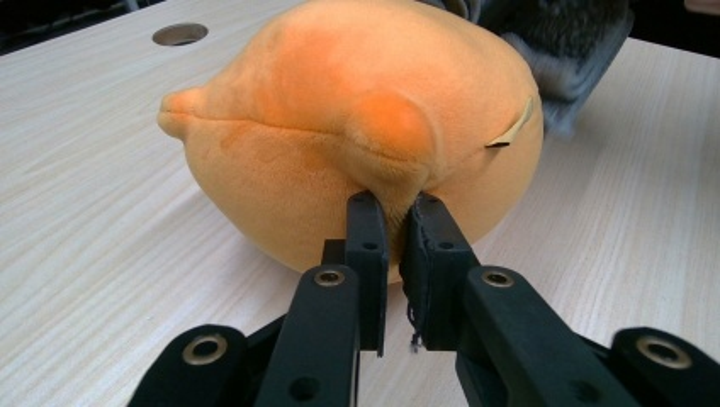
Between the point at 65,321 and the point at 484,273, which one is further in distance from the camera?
the point at 65,321

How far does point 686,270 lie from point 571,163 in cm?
8.1

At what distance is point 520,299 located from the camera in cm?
6.6

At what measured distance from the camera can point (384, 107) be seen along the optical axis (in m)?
0.09

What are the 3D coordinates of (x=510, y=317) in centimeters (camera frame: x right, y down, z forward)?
(2.5, 1.9, 6.1)

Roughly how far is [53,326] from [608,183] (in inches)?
11.37

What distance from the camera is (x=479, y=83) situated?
4.82 inches

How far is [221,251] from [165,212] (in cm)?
4.4

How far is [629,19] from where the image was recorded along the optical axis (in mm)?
178

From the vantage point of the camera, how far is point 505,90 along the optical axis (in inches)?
5.03

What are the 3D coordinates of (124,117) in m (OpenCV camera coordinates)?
(-0.163, -0.060, 0.253)

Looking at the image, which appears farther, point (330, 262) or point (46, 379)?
point (46, 379)

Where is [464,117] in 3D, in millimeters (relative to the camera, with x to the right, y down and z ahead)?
(33, -27, 115)

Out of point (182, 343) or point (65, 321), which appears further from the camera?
point (65, 321)

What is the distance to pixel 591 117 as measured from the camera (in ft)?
0.85

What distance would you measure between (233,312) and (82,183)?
13.0 centimetres

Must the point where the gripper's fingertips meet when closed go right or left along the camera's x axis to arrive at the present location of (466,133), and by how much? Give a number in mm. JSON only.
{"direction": "right", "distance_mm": 21}

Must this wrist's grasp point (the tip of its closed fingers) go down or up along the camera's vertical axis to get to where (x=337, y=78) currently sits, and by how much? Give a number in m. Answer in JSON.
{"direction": "up", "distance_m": 0.041}

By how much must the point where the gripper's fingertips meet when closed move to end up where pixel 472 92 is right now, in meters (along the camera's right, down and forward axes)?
(0.028, -0.044, 0.008)

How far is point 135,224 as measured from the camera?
0.19 metres

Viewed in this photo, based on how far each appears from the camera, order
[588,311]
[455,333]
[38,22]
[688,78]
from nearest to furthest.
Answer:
[455,333] → [588,311] → [688,78] → [38,22]

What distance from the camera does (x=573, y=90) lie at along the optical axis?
18.1 centimetres

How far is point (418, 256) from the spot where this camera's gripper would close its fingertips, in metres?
0.03

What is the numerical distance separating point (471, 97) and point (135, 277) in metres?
0.16

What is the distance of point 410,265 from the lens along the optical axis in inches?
3.64

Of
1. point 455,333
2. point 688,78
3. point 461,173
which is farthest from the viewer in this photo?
point 688,78
